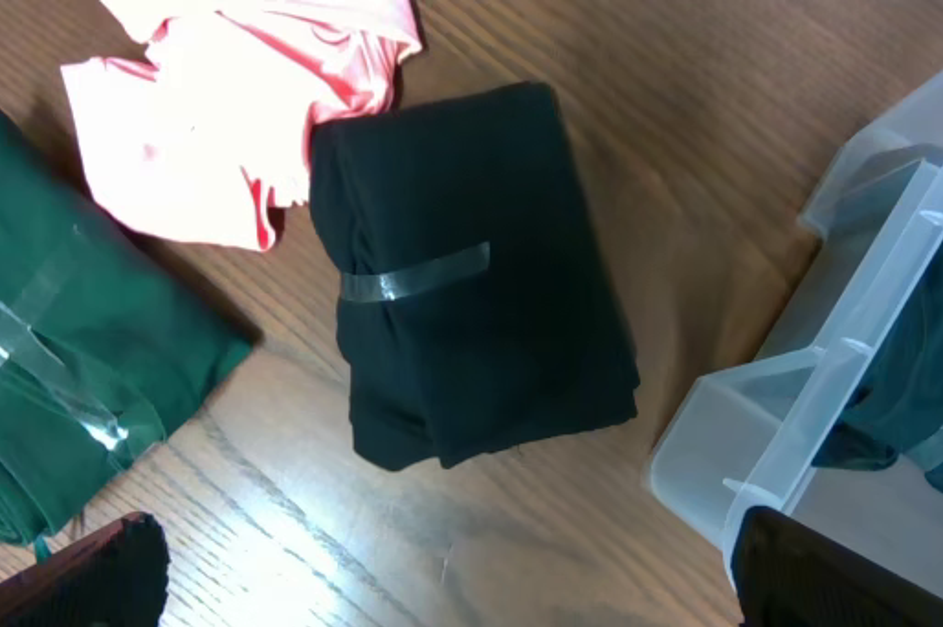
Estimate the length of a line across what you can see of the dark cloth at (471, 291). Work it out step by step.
Actual size ≈ 16.4 cm
Endpoints: (433, 105), (504, 448)
Apparent size = sqrt((504 - 433)^2 + (448 - 105)^2) = 350 px
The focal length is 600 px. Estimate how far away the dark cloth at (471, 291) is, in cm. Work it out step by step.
Depth = focal length * actual size / apparent size = 600 * 16.4 / 350 = 28.1 cm
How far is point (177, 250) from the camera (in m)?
0.316
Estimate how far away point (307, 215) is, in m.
0.320
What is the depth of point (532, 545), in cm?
30.9
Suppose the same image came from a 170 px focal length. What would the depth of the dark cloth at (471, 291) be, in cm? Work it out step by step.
Depth = focal length * actual size / apparent size = 170 * 16.4 / 350 = 8.0 cm
